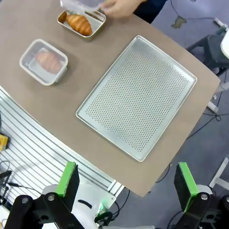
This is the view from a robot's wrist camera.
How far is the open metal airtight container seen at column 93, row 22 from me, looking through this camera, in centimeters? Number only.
65.8

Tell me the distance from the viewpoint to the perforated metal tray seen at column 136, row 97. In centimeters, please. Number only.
64.1

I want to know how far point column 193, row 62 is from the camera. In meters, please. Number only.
0.653

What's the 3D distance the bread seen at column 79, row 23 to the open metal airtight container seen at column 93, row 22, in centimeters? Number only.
7.2

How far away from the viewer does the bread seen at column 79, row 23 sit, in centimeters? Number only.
61.4

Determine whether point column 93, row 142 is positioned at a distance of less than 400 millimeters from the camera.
no

